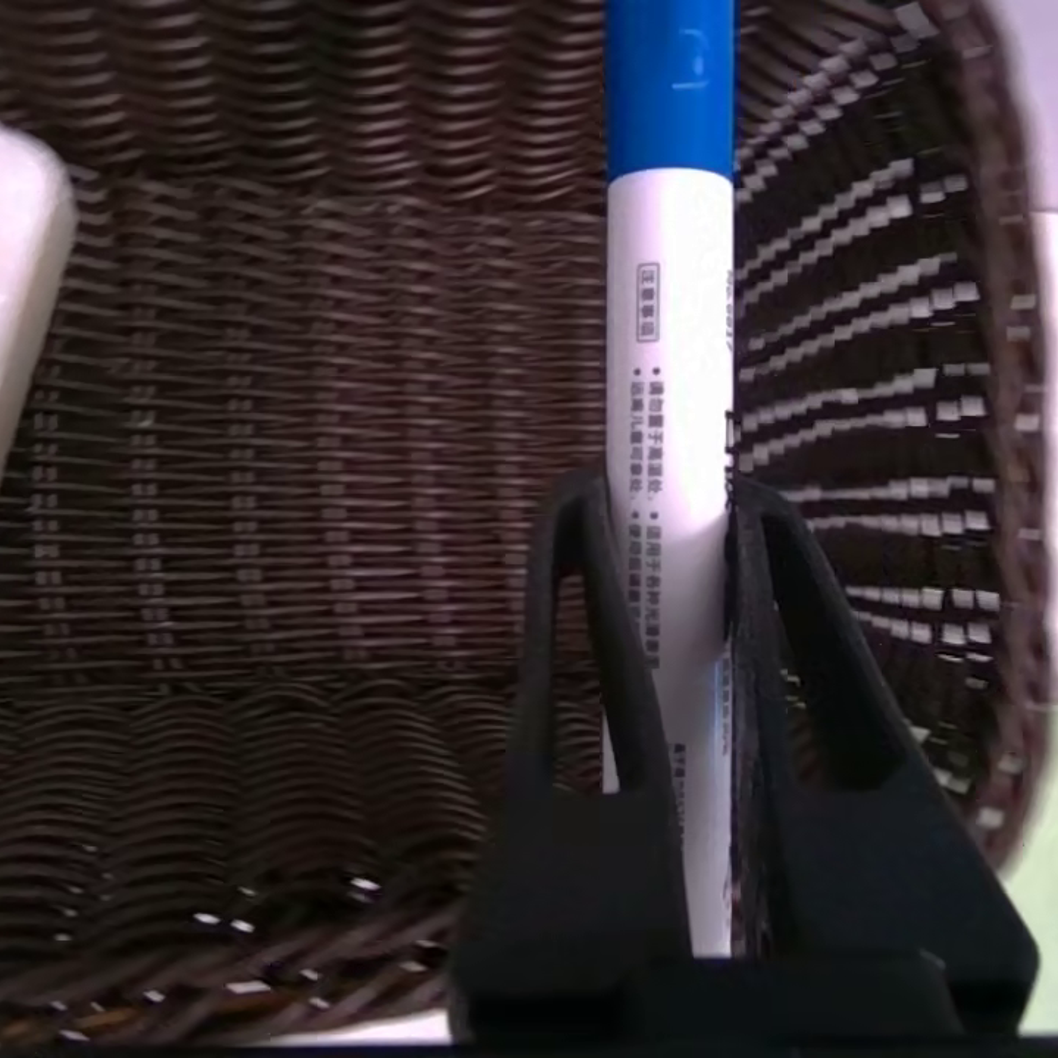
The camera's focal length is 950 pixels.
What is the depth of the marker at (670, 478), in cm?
11.8
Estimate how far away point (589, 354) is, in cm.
26.7
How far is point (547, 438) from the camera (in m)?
0.261
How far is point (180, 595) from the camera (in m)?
0.230
